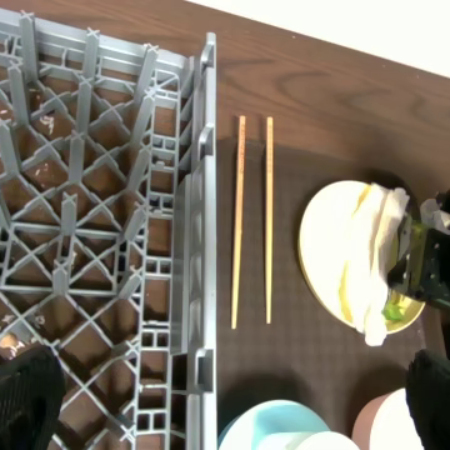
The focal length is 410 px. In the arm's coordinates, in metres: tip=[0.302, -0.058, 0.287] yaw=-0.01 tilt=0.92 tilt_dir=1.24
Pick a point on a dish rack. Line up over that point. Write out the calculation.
Dish rack: pixel (24, 183)
Where the gripper would land: (102, 386)
Error right in the picture: about -0.090 m
Error up in the picture: about 0.168 m
Picture right, in the arm's axes = (cos(yaw), sin(yaw)) = (cos(-0.01), sin(-0.01)) = (1.000, -0.010)
Picture up, in the arm's axes = (-sin(yaw), cos(yaw)) = (0.010, 1.000)
Move = error right * picture right + error up * picture up = -0.090 * (1.000, -0.010) + 0.168 * (0.010, 1.000) = (-0.088, 0.169) m
Target = tip + move = (0.302, -0.058) + (-0.088, 0.169) = (0.214, 0.111) m
Distance to move = sqrt((-0.088)^2 + 0.169^2) = 0.191 m
Lined up to begin with (within 0.02 m)? 0.191 >= 0.02, so no
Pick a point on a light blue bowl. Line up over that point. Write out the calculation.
Light blue bowl: pixel (276, 416)
Where the gripper would land: (102, 386)
Error right in the picture: about 0.143 m
Error up in the picture: about -0.023 m
Picture right, in the arm's axes = (cos(yaw), sin(yaw)) = (cos(-0.01), sin(-0.01)) = (1.000, -0.010)
Picture up, in the arm's axes = (-sin(yaw), cos(yaw)) = (0.010, 1.000)
Move = error right * picture right + error up * picture up = 0.143 * (1.000, -0.010) + (-0.023) * (0.010, 1.000) = (0.143, -0.024) m
Target = tip + move = (0.302, -0.058) + (0.143, -0.024) = (0.445, -0.082) m
Distance to move = sqrt(0.143^2 + (-0.024)^2) = 0.145 m
Lined up to begin with (within 0.02 m)? 0.145 >= 0.02, so no
